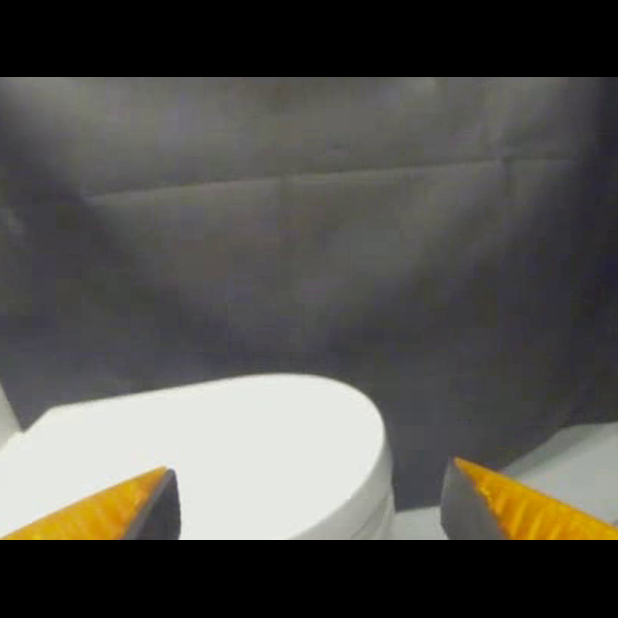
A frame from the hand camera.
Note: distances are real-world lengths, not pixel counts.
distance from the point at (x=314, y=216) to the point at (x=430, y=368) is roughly 342 mm
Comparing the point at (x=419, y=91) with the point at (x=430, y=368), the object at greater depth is the point at (x=430, y=368).
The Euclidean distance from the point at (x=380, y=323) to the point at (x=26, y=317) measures 613 mm.
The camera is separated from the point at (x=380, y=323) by 784 mm.
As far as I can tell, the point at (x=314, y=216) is 738 mm from the camera.
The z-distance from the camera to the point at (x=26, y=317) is 793 mm.
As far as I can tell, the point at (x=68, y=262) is 762 mm from the camera.
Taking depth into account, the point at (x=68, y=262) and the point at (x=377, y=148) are 538 mm apart.
